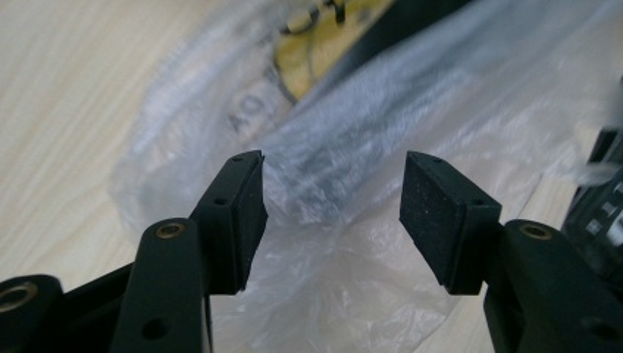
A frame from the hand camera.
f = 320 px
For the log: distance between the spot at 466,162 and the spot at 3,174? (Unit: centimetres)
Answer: 29.5
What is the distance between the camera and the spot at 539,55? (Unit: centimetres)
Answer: 20.9
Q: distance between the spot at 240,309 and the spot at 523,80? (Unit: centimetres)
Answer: 22.6
